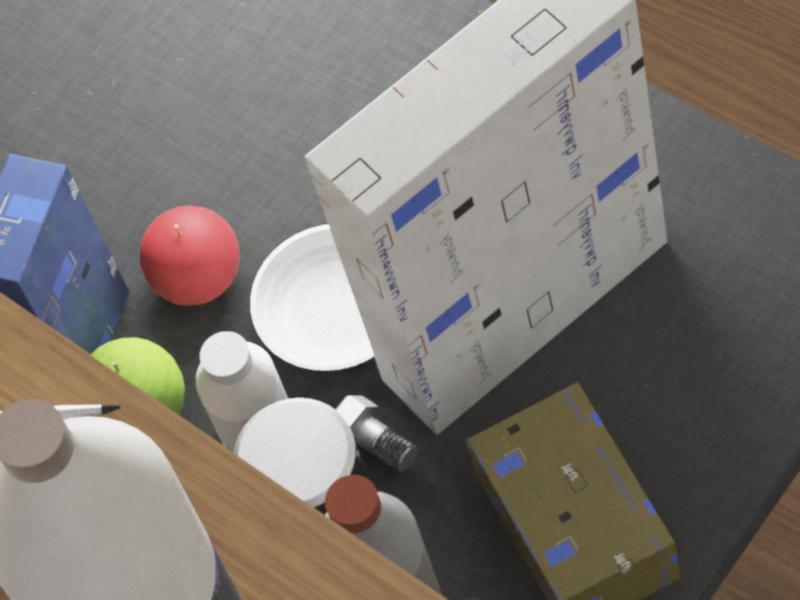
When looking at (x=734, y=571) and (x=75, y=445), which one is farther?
(x=734, y=571)

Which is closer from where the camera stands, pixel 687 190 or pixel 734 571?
pixel 687 190

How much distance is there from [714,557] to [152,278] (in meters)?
0.41

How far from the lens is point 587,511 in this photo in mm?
1660

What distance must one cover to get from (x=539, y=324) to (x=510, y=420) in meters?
0.09

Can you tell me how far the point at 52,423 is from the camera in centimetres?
110.9

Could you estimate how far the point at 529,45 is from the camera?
1550 millimetres

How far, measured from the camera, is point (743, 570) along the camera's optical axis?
234.2 centimetres

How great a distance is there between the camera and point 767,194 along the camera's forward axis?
5.933 ft

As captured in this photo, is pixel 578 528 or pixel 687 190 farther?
pixel 687 190

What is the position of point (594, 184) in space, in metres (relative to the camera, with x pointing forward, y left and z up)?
(1.676, -0.117, 0.070)

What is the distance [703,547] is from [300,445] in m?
0.26

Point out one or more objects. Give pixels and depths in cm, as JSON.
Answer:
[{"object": "box", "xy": [573, 503], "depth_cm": 166.3}]

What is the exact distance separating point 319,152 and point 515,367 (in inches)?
11.48

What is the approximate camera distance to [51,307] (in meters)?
1.72

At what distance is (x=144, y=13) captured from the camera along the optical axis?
1.95m

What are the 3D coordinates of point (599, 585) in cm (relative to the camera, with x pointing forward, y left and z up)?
(164.3, -11.8, -16.9)

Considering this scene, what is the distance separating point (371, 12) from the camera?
6.302ft
